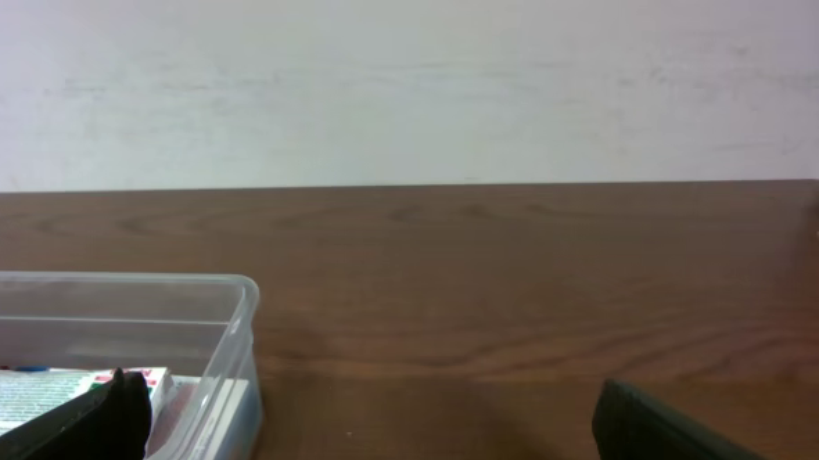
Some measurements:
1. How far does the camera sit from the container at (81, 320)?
29 cm
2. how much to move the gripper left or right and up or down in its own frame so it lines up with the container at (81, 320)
19 cm left, then 9 cm down
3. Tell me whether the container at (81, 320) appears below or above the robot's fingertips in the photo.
above
